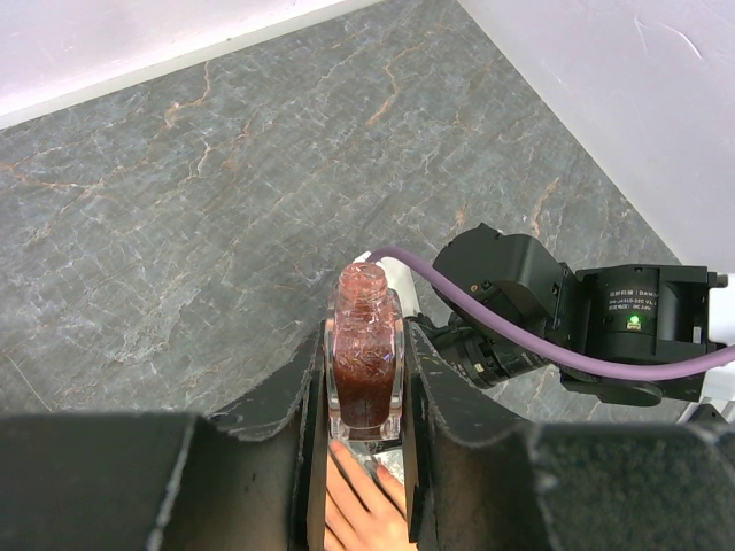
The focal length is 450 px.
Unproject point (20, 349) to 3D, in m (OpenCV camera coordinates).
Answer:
(-0.308, 0.063, 0.387)

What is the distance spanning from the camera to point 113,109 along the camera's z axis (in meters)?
0.486

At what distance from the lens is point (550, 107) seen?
0.694 meters

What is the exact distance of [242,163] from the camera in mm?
509

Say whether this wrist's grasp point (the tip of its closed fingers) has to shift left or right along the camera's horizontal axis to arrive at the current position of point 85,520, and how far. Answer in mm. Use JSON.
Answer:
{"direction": "left", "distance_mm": 17}

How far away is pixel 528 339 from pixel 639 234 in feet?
1.729

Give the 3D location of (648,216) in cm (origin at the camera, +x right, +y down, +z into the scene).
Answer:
(42.1, -9.4, 68.5)

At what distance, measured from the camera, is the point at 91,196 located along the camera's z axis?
448 mm

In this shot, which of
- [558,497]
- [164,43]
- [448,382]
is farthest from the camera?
[164,43]

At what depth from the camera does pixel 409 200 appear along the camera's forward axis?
0.557m

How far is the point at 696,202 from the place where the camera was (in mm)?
649

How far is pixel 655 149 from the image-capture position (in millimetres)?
653

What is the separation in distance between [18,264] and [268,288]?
0.740 ft

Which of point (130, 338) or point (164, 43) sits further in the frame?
point (164, 43)

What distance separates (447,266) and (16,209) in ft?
1.360

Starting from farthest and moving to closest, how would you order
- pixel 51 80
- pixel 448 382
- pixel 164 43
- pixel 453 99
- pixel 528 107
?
pixel 528 107
pixel 453 99
pixel 164 43
pixel 51 80
pixel 448 382

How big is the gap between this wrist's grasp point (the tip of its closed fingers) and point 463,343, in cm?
20.1

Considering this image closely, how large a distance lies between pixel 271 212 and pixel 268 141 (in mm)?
94

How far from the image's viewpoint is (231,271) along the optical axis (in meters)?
0.463

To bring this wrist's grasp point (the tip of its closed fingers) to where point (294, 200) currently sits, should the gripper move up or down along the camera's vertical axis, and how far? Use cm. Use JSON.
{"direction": "up", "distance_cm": 10.7}

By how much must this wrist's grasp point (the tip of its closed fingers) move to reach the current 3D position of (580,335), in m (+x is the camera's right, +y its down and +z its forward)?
(0.134, 0.019, 0.138)

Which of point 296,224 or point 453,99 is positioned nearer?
point 296,224

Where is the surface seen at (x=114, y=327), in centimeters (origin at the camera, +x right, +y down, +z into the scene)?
(-24.1, 4.6, 41.4)

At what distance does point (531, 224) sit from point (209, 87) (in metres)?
0.439

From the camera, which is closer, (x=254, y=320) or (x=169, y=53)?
(x=254, y=320)

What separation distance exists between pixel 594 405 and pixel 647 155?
38.9cm

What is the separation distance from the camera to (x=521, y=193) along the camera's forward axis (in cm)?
61.4
